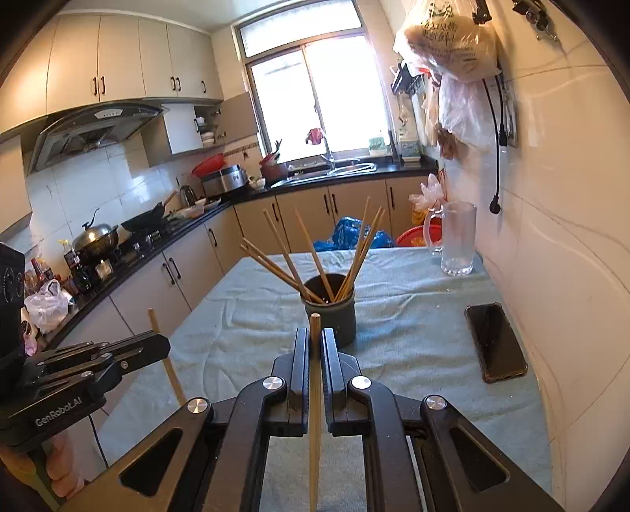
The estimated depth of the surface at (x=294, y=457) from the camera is 23.1 cm.
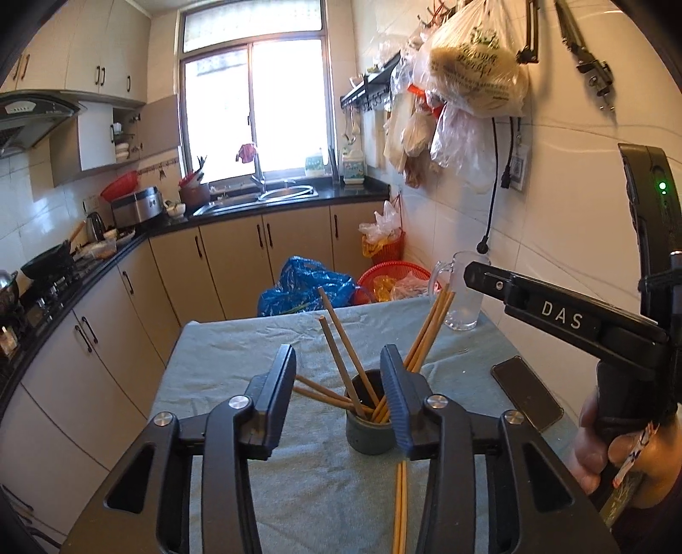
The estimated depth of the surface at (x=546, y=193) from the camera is 42.0 cm.
